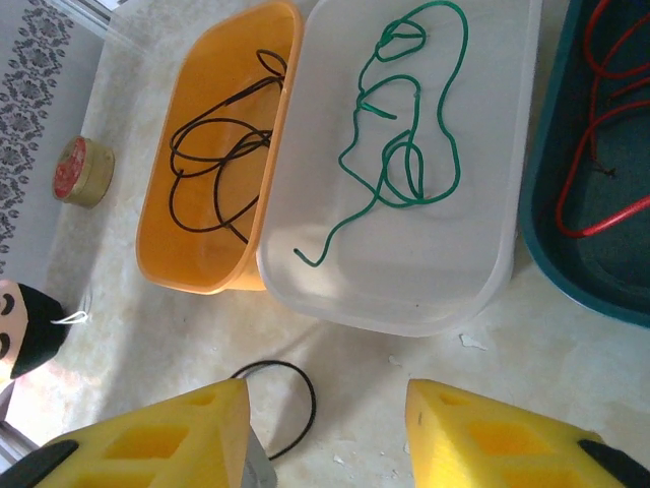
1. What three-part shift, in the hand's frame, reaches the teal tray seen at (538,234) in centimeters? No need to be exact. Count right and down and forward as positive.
[10, 0, 9]
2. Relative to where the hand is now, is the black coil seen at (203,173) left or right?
left
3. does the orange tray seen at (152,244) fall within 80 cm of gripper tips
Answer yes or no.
Yes
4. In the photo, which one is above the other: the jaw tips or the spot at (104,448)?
The jaw tips
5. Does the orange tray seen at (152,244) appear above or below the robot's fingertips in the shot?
Above
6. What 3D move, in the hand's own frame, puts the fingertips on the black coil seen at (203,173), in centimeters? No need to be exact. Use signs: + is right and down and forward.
[-12, 4, 33]
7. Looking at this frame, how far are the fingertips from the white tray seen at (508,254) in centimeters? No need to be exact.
12
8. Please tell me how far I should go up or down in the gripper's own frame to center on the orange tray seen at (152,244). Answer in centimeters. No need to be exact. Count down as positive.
8
